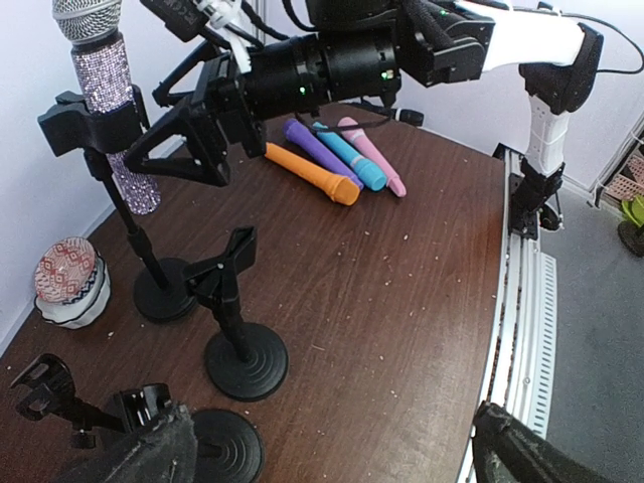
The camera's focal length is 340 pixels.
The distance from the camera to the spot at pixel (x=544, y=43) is 0.25 m.
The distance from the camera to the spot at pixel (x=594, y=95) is 0.57 m.
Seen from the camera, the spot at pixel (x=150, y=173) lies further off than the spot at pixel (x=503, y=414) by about 0.14 m.
